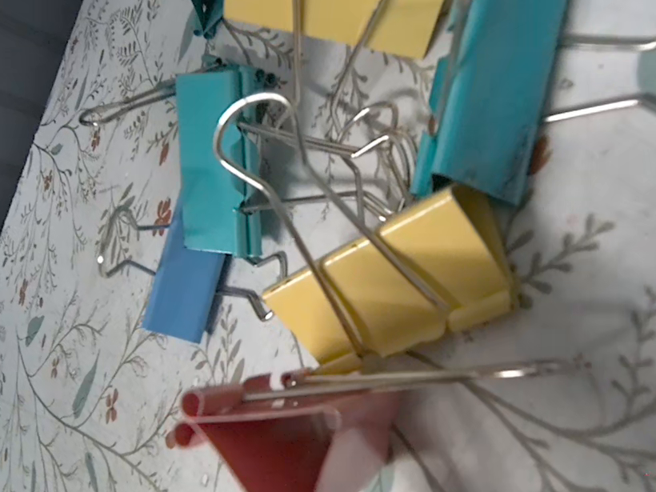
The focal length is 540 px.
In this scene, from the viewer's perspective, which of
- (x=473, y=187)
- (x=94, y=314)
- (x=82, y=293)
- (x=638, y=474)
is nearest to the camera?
(x=638, y=474)

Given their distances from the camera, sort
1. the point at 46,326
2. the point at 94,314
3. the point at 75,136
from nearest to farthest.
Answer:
the point at 94,314
the point at 46,326
the point at 75,136

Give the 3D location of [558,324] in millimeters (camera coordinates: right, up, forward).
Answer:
(42, -13, 94)

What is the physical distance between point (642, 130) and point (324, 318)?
0.225ft

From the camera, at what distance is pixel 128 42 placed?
0.34 metres

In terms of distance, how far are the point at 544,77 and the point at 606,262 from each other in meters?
0.04

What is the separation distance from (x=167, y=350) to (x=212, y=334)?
0.03 metres

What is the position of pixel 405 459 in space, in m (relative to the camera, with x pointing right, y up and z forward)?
(0.017, -0.043, 0.113)

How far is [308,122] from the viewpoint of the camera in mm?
171

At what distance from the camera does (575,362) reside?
9.1 centimetres

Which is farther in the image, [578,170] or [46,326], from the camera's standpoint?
[46,326]

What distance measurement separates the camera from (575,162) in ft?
0.33

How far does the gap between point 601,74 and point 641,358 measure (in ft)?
0.16

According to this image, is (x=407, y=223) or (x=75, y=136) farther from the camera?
(x=75, y=136)

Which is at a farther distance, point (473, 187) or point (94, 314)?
point (94, 314)

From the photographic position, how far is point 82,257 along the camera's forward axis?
31.3cm

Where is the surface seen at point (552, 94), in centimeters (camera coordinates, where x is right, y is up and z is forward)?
(4.5, 2.8, 10.6)

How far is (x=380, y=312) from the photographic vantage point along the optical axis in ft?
0.35

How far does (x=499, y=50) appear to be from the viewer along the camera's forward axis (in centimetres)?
9.9

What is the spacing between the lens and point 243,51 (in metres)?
0.22

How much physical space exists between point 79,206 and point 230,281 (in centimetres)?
19.3

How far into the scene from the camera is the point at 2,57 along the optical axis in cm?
46.9

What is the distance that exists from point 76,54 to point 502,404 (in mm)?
429
